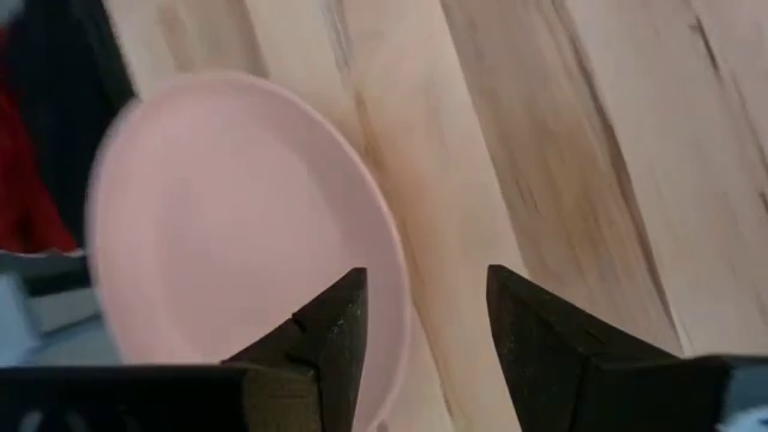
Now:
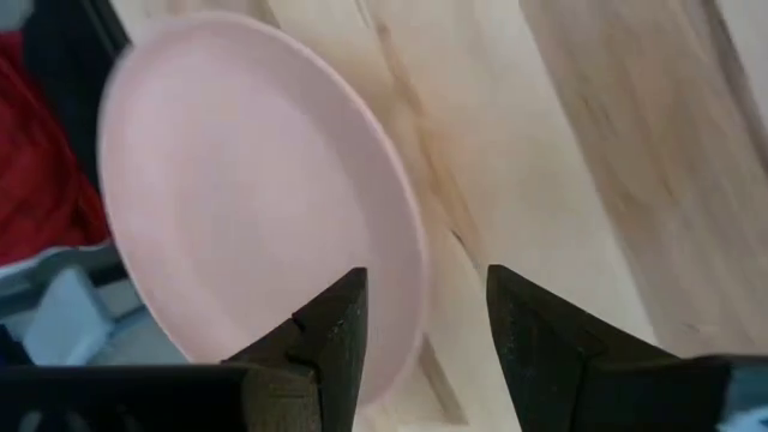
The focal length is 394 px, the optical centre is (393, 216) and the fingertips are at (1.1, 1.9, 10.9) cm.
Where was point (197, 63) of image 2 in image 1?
[199, 115]
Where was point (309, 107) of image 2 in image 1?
[293, 147]
